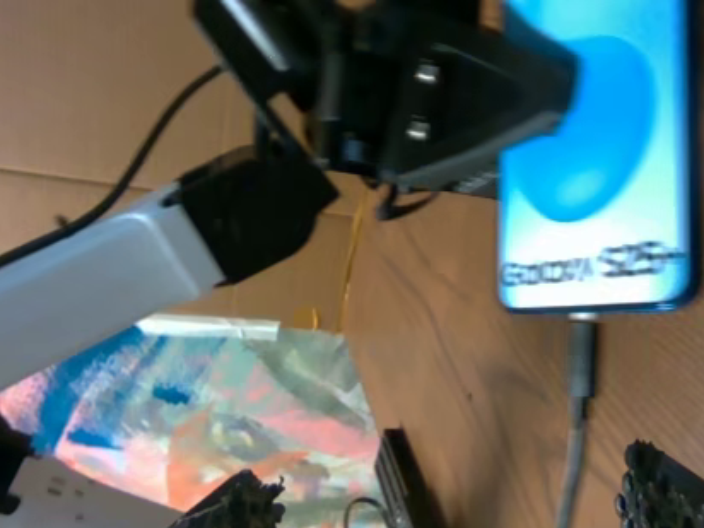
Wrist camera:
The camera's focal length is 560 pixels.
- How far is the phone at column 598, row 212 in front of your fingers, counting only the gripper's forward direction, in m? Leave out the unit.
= 0.084
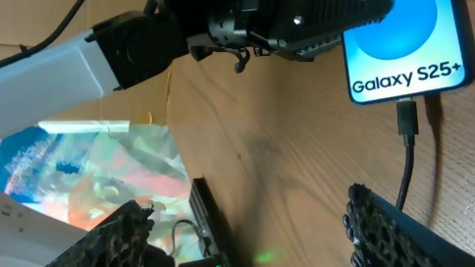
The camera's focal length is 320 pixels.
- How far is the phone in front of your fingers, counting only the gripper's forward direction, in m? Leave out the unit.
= 0.139
